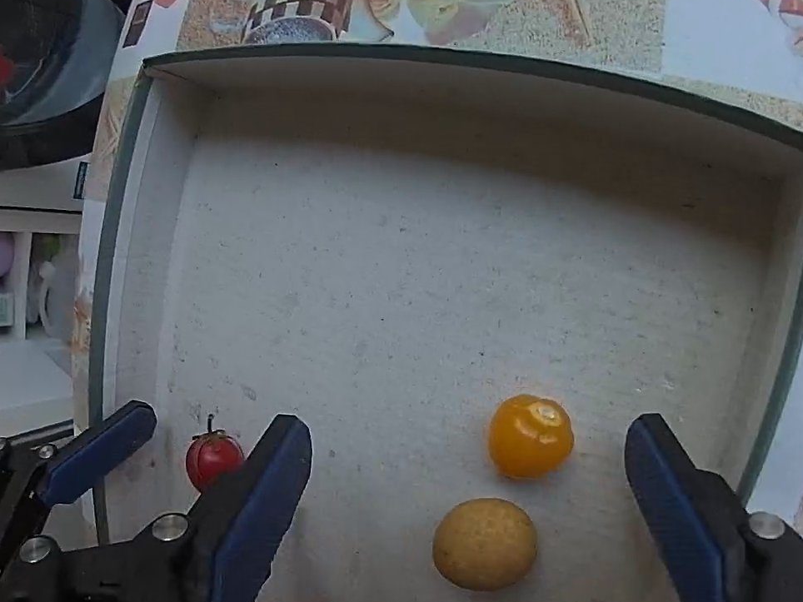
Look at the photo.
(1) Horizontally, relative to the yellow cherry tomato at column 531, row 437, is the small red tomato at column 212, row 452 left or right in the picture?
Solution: left
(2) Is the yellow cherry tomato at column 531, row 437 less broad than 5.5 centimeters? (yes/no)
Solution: Yes
